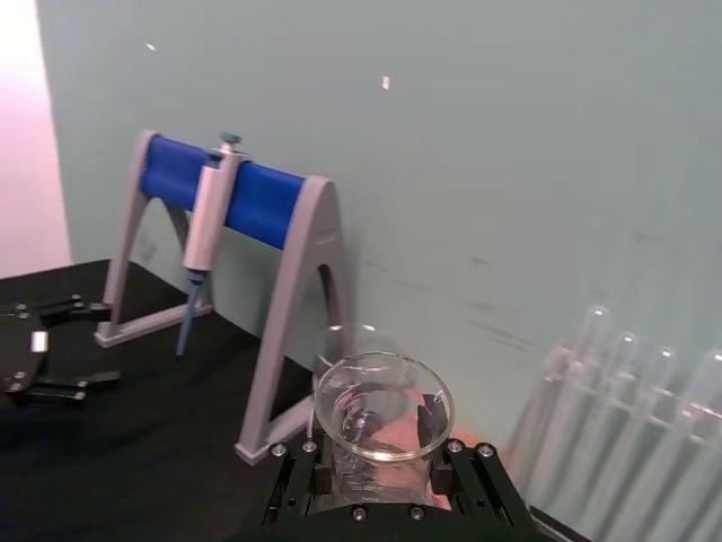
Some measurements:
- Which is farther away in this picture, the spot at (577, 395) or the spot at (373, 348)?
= spot at (373, 348)
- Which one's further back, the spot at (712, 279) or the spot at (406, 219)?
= spot at (406, 219)
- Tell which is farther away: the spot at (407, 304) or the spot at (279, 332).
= spot at (407, 304)
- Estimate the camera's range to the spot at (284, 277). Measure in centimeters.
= 40.1
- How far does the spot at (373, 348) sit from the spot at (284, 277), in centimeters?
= 13.5
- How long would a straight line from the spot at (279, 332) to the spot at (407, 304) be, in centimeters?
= 14.2
